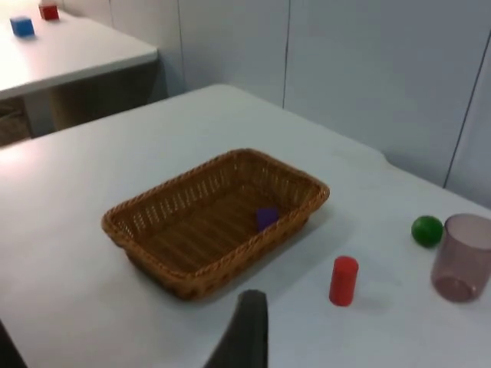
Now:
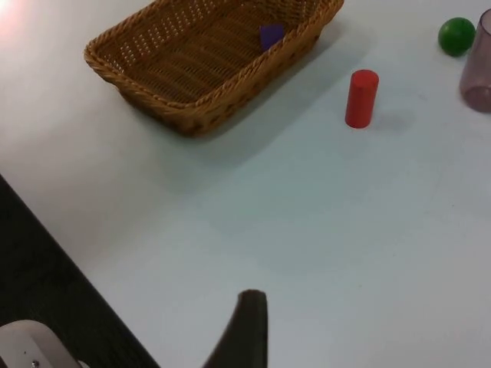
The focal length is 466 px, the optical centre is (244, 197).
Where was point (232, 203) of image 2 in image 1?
out of view
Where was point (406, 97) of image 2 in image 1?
[384, 281]
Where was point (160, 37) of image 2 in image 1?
[169, 209]
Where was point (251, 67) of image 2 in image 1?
[247, 245]
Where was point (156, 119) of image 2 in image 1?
[156, 282]
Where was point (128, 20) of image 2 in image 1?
[144, 194]
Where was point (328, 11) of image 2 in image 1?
[316, 202]
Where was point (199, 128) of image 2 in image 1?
[196, 293]
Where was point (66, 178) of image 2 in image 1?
[64, 334]
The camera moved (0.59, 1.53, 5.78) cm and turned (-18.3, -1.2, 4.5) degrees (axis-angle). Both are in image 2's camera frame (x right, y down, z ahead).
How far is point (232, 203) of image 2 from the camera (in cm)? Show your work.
Same point in image 1: out of view, so can't triangulate
Depth by eye ~ 48.1 cm
